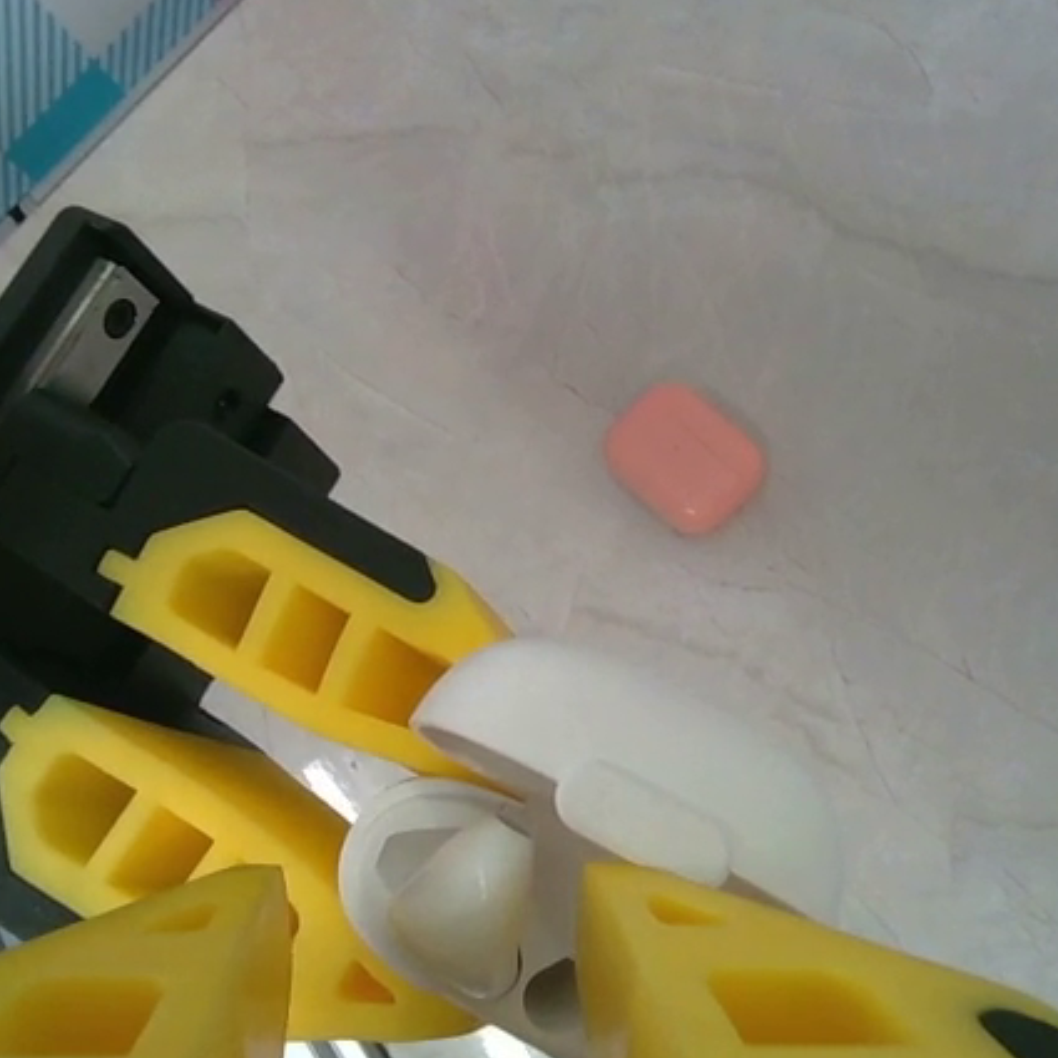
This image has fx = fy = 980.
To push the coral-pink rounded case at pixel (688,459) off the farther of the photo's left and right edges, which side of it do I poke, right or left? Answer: right
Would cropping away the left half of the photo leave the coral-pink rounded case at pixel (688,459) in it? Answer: yes
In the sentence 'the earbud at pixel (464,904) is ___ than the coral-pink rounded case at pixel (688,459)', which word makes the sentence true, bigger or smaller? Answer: smaller
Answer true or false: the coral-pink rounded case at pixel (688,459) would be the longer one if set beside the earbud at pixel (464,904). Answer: true
